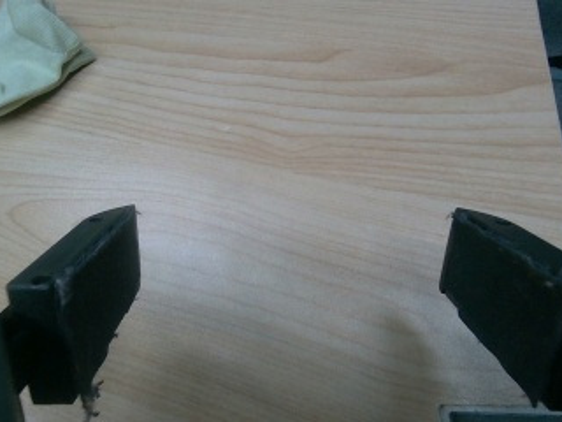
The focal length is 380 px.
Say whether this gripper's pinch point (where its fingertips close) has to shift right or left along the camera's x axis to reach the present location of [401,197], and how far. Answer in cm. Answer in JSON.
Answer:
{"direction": "right", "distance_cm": 4.3}

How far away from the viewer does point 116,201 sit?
14.3 cm

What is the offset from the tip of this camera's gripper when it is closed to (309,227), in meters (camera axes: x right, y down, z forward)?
(0.010, -0.001, 0.023)

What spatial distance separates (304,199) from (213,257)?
0.040 metres

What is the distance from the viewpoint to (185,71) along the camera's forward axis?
19.1 cm

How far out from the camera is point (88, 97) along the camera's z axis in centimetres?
18.1

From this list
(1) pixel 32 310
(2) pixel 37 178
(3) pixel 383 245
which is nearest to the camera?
(1) pixel 32 310

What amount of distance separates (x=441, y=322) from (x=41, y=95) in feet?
0.664

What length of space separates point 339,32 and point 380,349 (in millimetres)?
165

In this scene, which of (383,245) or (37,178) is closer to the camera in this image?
(383,245)

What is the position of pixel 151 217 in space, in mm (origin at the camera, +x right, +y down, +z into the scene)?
(-48, 2, 139)

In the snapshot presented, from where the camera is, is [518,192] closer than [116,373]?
No

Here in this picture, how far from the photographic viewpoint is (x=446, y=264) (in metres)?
0.096

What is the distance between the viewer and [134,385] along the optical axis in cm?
10.5

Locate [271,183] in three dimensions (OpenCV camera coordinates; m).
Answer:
(-0.004, -0.010, 0.147)

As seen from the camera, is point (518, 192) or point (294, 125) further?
point (294, 125)

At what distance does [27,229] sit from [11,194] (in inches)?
0.87

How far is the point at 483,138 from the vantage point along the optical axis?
159 mm

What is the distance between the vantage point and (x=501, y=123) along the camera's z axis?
6.43 inches

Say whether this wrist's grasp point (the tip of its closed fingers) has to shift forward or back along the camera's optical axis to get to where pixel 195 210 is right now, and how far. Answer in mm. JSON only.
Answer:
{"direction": "forward", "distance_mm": 28}

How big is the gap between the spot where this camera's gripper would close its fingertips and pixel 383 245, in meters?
0.039

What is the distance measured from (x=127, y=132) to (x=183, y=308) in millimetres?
89

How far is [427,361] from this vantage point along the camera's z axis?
0.358ft

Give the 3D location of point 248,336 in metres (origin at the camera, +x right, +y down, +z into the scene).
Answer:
(-0.010, 0.037, 0.113)

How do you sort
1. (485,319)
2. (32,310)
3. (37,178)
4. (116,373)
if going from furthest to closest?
(37,178), (116,373), (485,319), (32,310)

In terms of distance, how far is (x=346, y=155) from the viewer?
6.10 inches

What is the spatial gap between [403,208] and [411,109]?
0.054 meters
